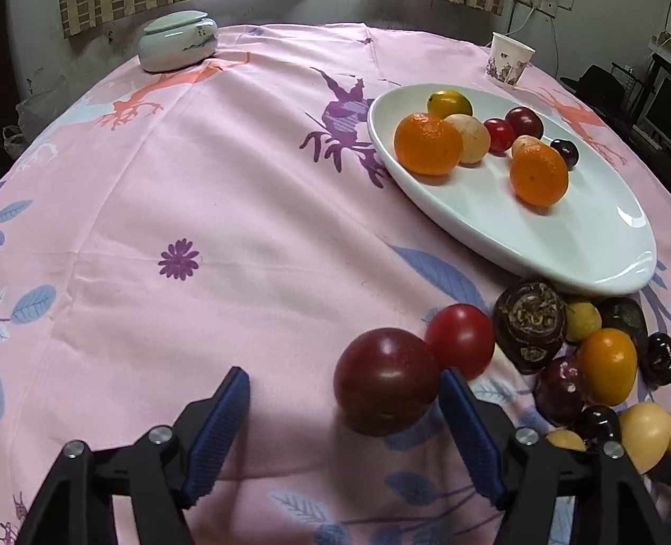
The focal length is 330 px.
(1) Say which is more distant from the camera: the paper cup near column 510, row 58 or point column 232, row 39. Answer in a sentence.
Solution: Of the paper cup near column 510, row 58 and point column 232, row 39, the more remote from the camera is point column 232, row 39.
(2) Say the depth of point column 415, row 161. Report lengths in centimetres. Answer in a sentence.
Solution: The distance between the lens and point column 415, row 161 is 19.5 centimetres.
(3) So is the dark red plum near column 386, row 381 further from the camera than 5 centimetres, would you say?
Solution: yes
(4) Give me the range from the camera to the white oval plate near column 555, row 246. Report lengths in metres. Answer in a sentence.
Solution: The depth of the white oval plate near column 555, row 246 is 0.183 metres.
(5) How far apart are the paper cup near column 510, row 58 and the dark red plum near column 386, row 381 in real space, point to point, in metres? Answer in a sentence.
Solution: From the paper cup near column 510, row 58 to the dark red plum near column 386, row 381 it is 0.508 metres.
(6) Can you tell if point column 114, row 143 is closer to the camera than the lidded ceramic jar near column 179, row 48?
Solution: yes
